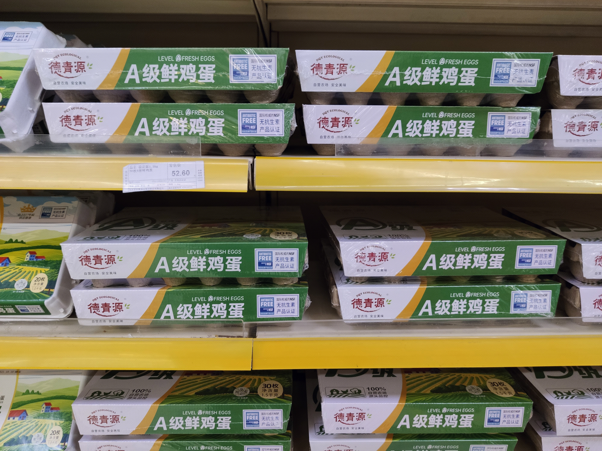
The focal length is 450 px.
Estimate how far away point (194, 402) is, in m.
0.724
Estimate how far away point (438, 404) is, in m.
0.737
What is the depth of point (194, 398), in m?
0.724
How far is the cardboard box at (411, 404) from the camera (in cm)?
76.9
